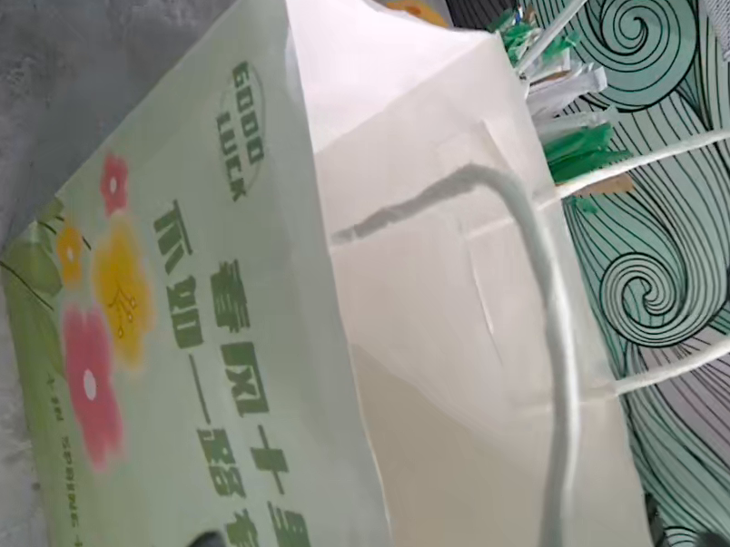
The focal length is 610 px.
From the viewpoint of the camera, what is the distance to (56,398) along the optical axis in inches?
12.35

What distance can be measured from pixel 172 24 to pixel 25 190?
162mm

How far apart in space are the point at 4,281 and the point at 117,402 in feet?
0.457

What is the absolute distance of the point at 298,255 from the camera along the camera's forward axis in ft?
0.517

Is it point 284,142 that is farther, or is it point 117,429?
point 117,429

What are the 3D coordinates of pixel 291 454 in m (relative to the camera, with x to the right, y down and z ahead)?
(-0.017, 0.043, 0.169)

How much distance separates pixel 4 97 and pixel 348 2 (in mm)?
278

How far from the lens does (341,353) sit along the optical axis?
149mm

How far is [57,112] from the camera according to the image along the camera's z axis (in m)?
0.397

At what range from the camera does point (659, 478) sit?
755 millimetres

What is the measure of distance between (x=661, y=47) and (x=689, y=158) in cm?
12.5

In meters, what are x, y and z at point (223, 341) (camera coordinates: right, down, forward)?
(-0.039, 0.018, 0.191)

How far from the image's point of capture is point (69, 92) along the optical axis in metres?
0.405

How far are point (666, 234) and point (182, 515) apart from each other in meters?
0.630

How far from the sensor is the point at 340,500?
15.4 centimetres

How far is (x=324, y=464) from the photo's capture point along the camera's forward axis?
0.158 m

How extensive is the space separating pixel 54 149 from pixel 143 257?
20.4cm

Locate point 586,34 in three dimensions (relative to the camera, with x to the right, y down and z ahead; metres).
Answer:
(0.274, -0.274, 0.695)

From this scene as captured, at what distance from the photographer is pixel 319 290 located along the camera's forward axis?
154 millimetres
